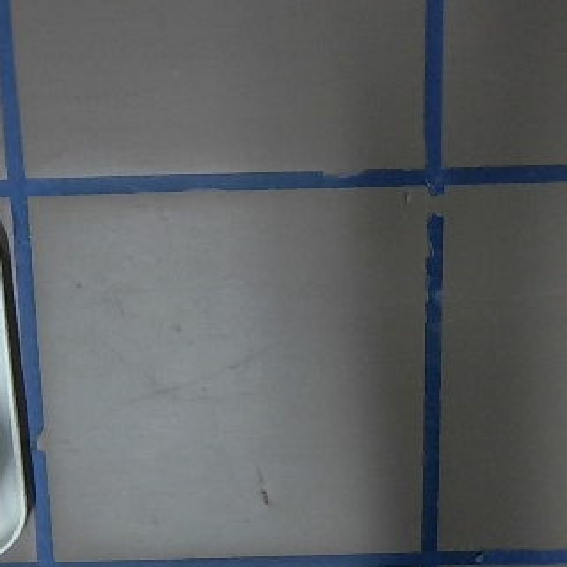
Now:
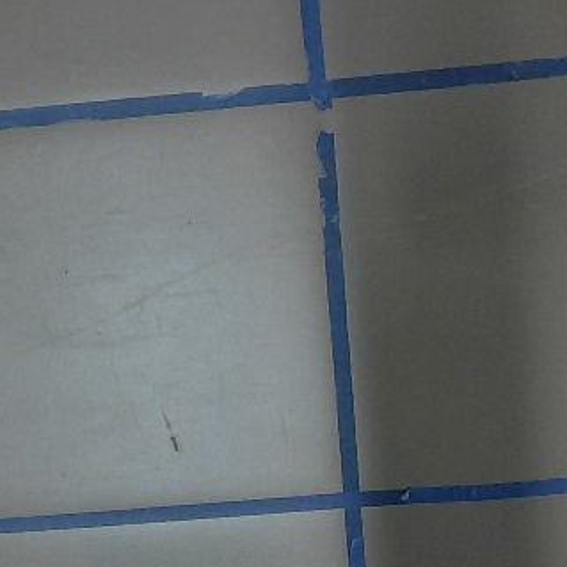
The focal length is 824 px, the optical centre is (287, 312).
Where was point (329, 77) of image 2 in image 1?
[444, 165]
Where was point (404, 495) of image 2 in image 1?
[478, 556]
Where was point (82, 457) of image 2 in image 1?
[176, 506]
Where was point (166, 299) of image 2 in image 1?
[271, 361]
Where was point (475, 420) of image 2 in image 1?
[551, 489]
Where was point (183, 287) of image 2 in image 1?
[289, 350]
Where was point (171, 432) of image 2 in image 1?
[263, 487]
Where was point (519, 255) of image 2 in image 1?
out of view
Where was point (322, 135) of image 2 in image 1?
[433, 218]
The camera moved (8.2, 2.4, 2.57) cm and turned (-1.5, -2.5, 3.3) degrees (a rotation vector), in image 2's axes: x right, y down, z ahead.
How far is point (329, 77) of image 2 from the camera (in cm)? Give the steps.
Match in image 1: (444, 165)
Lens distortion: small
Without the rotation = (444, 165) rotated by (1.5, 2.5, -3.3) degrees = (473, 131)
Parallax in x = 473 − 329 = 144 px
Pixels from centre = 473 − 287 = 186 px
Depth = (focal length × move right − pixels from centre × move ahead) / parallax = (824 × 8.2 − 186 × 2.57) / 144 = (6756.8 − 478.02) / 144 = 6278.78 / 144 = 43.6 cm
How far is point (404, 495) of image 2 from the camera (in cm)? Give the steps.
Match in image 1: (478, 556)
Lens distortion: small
Without the rotation = (478, 556) rotated by (1.5, 2.5, -3.3) degrees = (528, 523)
Parallax in x = 528 − 404 = 124 px
Pixels from centre = 528 − 287 = 241 px
Depth = (focal length × move right − pixels from centre × move ahead) / parallax = (824 × 8.2 − 241 × 2.57) / 124 = (6756.8 − 619.37) / 124 = 6137.43 / 124 = 49.5 cm
